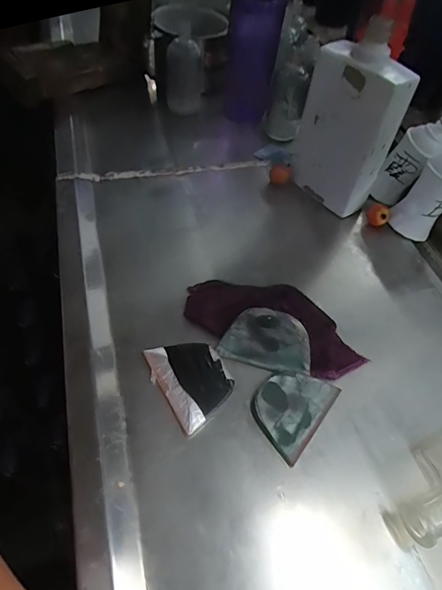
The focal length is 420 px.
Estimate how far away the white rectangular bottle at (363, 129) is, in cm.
49.8
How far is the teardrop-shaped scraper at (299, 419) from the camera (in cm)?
36.2
